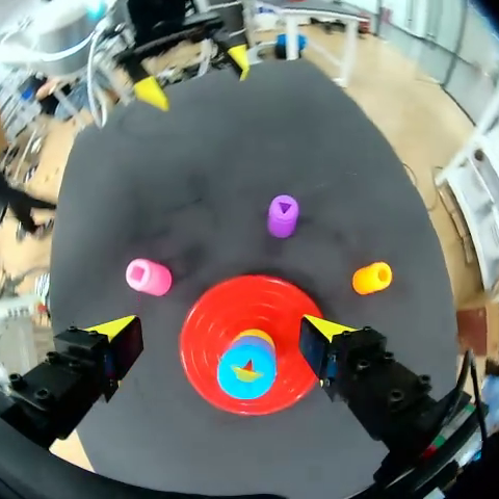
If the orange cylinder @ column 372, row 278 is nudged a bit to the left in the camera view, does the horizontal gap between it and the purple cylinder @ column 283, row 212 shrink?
yes

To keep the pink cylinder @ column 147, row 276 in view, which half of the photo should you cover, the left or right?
right

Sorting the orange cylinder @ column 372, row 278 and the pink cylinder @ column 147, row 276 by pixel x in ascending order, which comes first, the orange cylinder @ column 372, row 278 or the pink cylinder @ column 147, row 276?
the pink cylinder

